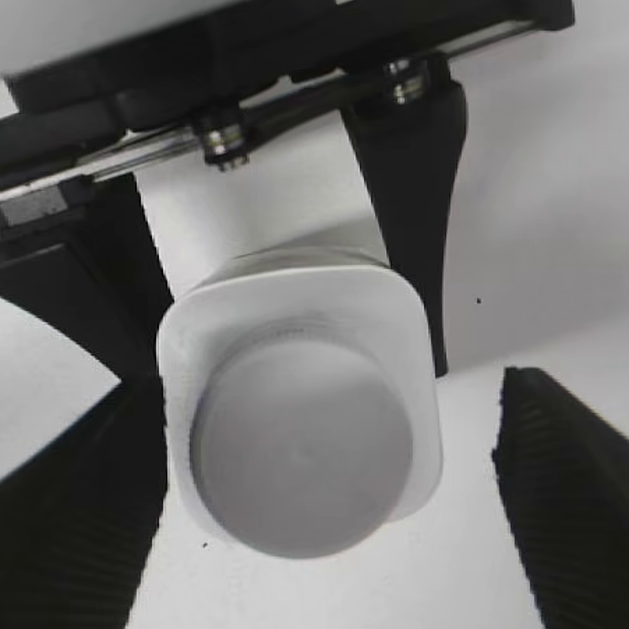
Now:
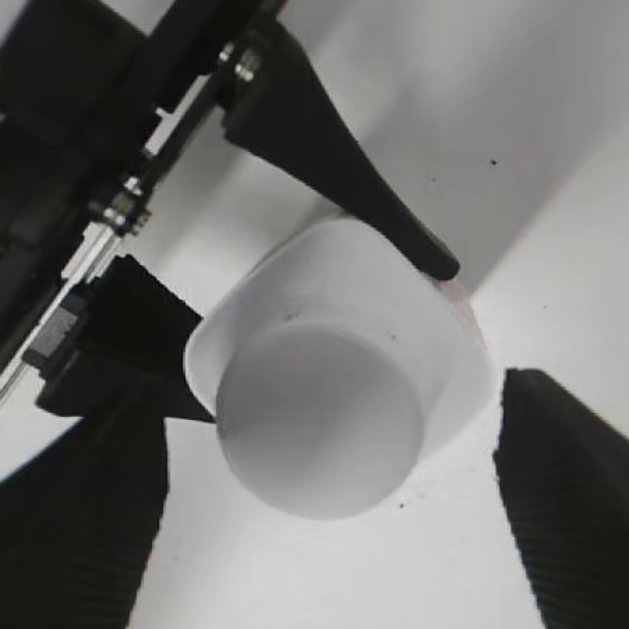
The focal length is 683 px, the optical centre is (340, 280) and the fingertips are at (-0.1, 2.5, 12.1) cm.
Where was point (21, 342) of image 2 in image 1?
out of view
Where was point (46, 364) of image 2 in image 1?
[3, 231]
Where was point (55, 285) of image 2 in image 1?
[68, 162]
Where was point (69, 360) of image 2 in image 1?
[45, 247]
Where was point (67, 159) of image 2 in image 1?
[217, 73]
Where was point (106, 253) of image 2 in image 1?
[135, 165]
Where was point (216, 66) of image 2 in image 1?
[383, 73]
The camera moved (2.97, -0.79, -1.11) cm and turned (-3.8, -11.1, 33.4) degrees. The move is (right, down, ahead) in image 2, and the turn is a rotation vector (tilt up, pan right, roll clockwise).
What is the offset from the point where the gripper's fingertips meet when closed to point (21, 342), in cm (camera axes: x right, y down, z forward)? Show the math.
In image 1: out of view, so can't triangulate
Depth by eye: about 15.4 cm
Right of the camera = (x - centre x) * depth / focal length = (21 - 340) * 15.4 / 683 = -7.2 cm
Down from the camera = (y - centre y) * depth / focal length = (342 - 280) * 15.4 / 683 = 1.4 cm
From the fingertips = (right, down, depth) - fingertips = (-7.2, 1.4, 15.4) - (-0.1, 2.5, 12.1) = (-7.1, -1.1, 3.3) cm
Is that point where the fingertips would close? no
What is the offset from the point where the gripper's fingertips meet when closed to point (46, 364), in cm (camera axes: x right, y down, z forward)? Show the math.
In image 1: (3, 231)
Lens distortion: small
Without the rotation = (3, 231) rotated by (3.8, 11.1, -33.4) degrees = (163, 337)
Shift in x = 163 - 46 = 117 px
Pixels from centre = 163 - 340 = -177 px
Depth = (focal length * move right - pixels from centre * move ahead) / shift = (683 * 2.97 - (-177) * (-1.11)) / 117 = (2028.51 - 196.47) / 117 = 1832.04 / 117 = 15.7 cm
Right of the camera = (x - centre x) * depth / focal length = (46 - 340) * 15.7 / 683 = -6.8 cm
Down from the camera = (y - centre y) * depth / focal length = (364 - 280) * 15.7 / 683 = 1.9 cm
From the fingertips = (right, down, depth) - fingertips = (-6.8, 1.9, 15.7) - (-0.1, 2.5, 12.1) = (-6.7, -0.6, 3.6) cm
Is that point where the fingertips would close? no
